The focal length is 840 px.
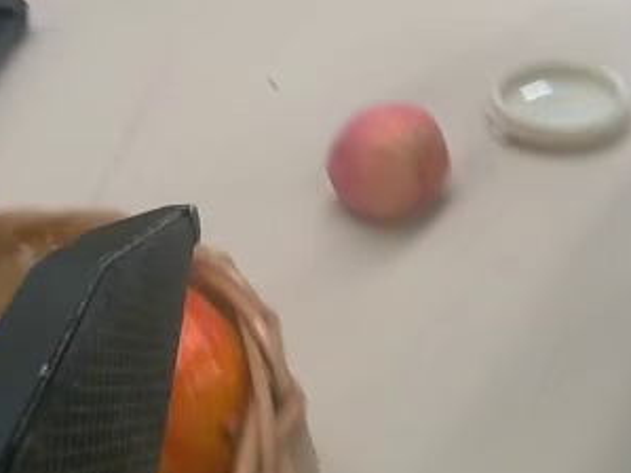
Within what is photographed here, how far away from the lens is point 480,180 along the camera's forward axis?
1.552 ft

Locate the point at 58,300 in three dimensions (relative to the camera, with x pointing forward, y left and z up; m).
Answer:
(0.074, 0.022, -0.005)

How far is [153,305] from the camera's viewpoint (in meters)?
0.089

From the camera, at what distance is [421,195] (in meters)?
0.440

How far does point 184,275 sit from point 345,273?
1.085ft

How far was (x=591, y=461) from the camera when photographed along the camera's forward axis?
1.057ft

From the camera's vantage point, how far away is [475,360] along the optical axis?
0.370 meters

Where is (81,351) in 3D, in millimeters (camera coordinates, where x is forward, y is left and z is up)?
(70, 19, -9)

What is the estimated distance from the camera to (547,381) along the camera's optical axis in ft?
1.163

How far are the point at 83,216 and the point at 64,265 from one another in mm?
249

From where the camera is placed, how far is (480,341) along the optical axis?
1.244 ft

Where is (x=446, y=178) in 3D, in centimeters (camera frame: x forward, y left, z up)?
(45.2, -7.2, 3.2)

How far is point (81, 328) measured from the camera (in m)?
0.071

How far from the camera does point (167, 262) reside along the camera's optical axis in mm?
94

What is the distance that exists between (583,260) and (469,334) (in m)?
0.077
